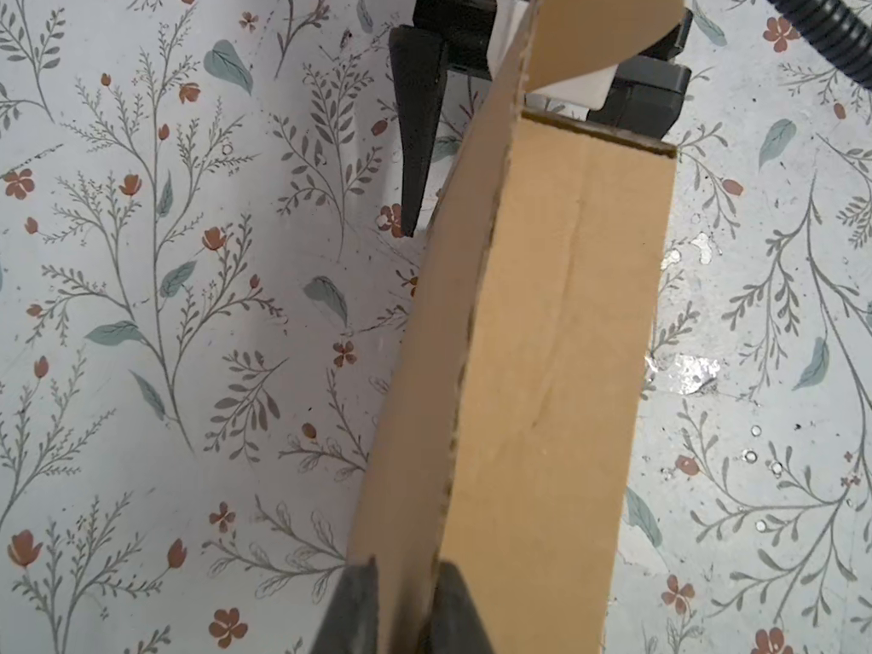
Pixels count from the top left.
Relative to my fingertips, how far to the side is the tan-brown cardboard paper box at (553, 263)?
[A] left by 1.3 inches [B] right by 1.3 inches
B
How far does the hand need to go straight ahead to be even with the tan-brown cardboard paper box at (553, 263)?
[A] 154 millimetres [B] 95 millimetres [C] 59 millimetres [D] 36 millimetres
C
